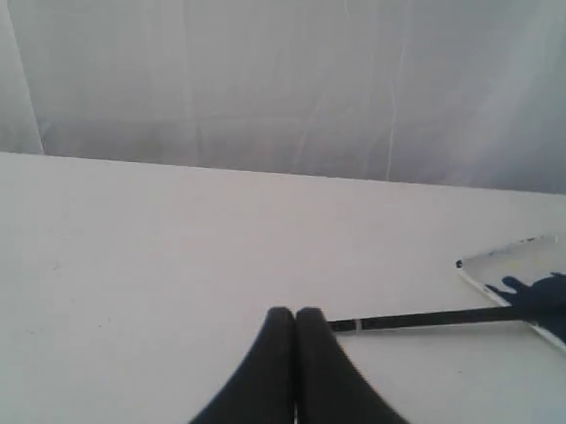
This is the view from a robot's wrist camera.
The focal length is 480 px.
Question: Please estimate the fingertips' distance from the brush located at (426, 318).
A. 0.337 metres
B. 0.535 metres
Answer: A.

